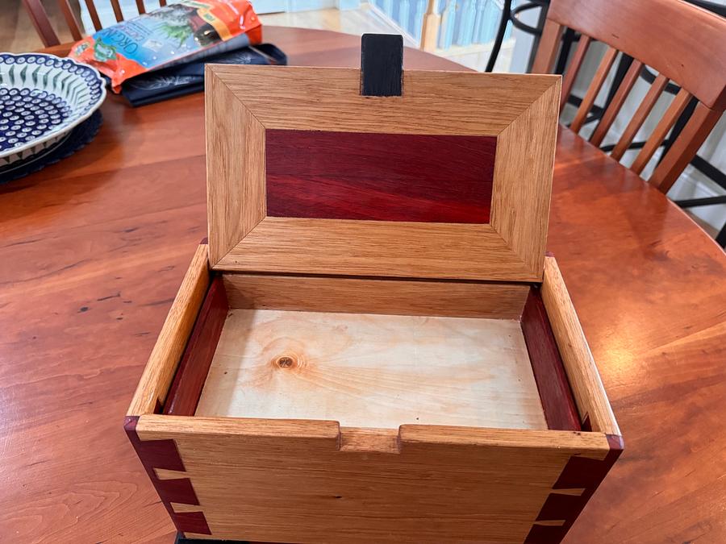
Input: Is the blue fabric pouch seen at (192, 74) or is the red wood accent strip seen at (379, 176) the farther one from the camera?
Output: The blue fabric pouch is farther.
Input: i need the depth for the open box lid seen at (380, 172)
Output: Somewhere near 65.5 centimetres.
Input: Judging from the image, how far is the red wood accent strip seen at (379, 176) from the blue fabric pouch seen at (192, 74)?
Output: It's about 51.8 centimetres.
